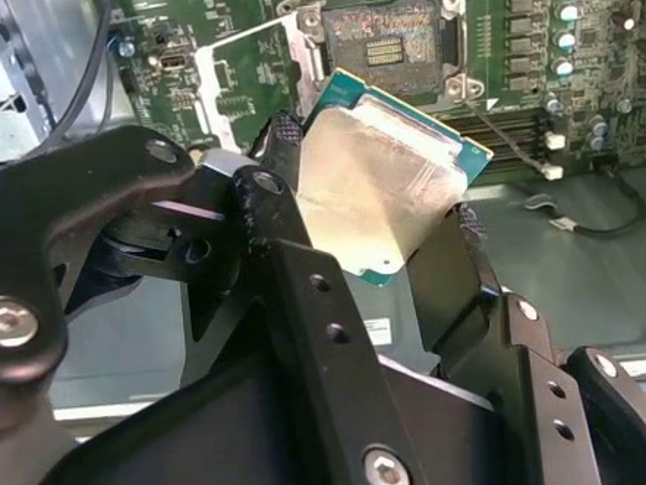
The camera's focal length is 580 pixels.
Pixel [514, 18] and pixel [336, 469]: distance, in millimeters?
278 millimeters
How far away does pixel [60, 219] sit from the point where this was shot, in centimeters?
7.9 centimeters
